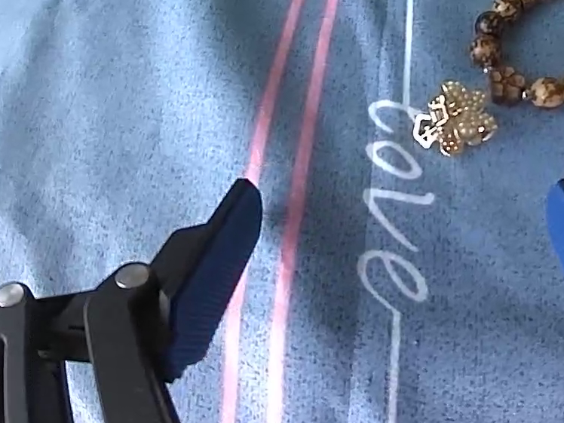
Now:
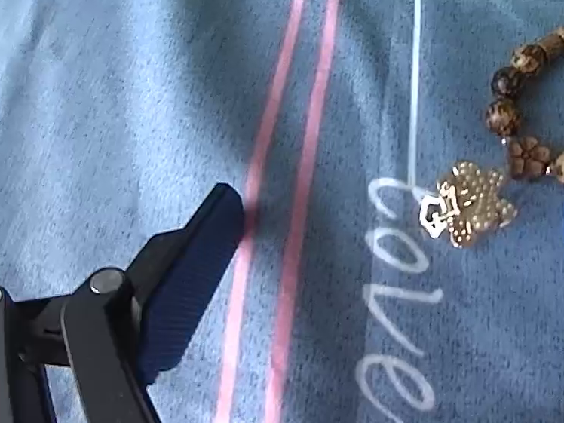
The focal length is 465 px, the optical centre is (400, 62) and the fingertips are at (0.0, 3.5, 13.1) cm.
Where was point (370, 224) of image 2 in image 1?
[370, 138]
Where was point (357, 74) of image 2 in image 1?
[359, 18]
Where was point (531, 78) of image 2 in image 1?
[509, 22]
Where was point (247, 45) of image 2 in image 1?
out of view
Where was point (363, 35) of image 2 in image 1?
out of view
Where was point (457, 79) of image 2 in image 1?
[445, 23]
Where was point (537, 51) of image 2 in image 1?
out of view
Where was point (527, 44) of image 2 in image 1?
out of view
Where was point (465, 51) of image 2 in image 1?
[452, 1]
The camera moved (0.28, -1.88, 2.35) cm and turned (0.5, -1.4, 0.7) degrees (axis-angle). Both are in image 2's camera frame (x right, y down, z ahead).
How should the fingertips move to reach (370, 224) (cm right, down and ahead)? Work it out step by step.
Same point in image 1: (370, 138)
Lens distortion: small
With the camera's turn undone = (370, 138) rotated by (-0.5, 1.4, -0.7) degrees = (382, 142)
Parallax in y = 142 - 224 = -82 px
Pixels from centre = 142 - 62 = 80 px
Depth = (focal length * move down - pixels from centre * move ahead) / parallax = (465 * (-1.88) - 80 * 2.35) / (-82) = (-874.2 - 188) / (-82) = -1062.2 / (-82) = 13.0 cm
Right of the camera ~ -0.9 cm
Down from the camera ~ 4.7 cm
Offset = (right, down, depth) - fingertips = (-0.9, 4.7, 13.0) - (0.0, 3.5, 13.1) = (-0.9, 1.2, -0.1) cm
Would closing now pinch that exact spot? maybe
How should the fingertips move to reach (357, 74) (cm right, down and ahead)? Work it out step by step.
Same point in image 1: (359, 18)
Lens distortion: small
With the camera's turn undone = (359, 18) rotated by (-0.5, 1.4, -0.7) degrees = (370, 23)
Parallax in y = 23 - 74 = -51 px
Pixels from centre = 23 - 62 = -39 px
Depth = (focal length * move down - pixels from centre * move ahead) / parallax = (465 * (-1.88) - (-39) * 2.35) / (-51) = (-874.2 - (-91.65)) / (-51) = -782.55 / (-51) = 15.3 cm
Right of the camera = (x - centre x) * depth / focal length = (357 - 400) * 15.3 / 465 = -1.4 cm
Down from the camera = (y - centre y) * depth / focal length = (74 - 62) * 15.3 / 465 = 0.4 cm
Offset = (right, down, depth) - fingertips = (-1.4, 0.4, 15.3) - (0.0, 3.5, 13.1) = (-1.4, -3.1, 2.2) cm
Would closing now pinch that exact spot? no
